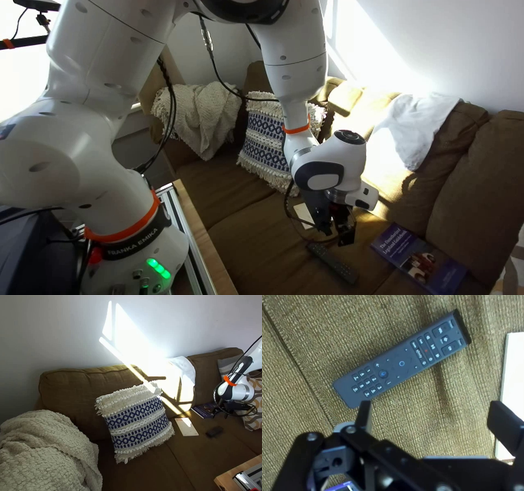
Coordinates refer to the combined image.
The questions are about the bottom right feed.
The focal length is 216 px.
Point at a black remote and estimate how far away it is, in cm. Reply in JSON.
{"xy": [401, 358], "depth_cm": 26.6}
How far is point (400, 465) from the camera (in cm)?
8.2
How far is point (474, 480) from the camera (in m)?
0.083
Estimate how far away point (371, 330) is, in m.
0.273
